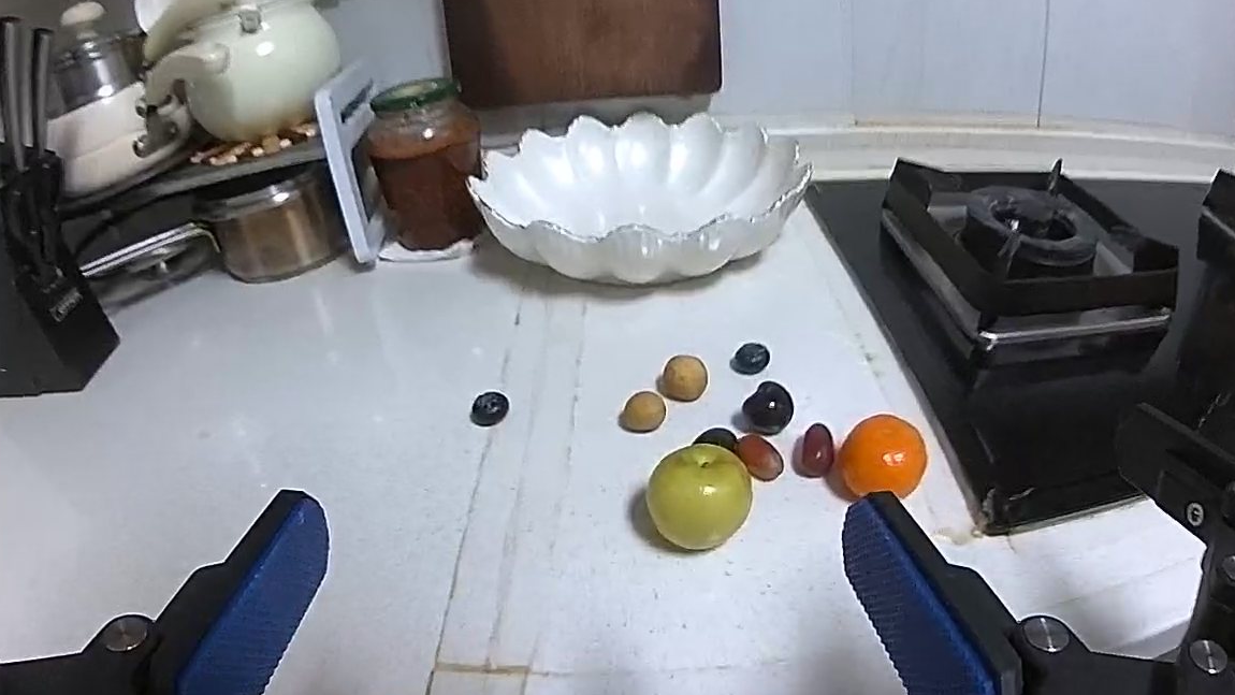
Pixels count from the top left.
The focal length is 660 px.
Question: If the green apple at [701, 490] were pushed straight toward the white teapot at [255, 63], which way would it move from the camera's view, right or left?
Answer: left

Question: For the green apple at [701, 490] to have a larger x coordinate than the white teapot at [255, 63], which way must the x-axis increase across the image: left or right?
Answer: right

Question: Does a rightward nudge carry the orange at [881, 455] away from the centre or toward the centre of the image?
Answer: away from the centre

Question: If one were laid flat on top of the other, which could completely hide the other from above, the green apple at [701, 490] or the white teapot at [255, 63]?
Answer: the white teapot

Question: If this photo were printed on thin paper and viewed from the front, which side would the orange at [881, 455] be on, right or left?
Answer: right

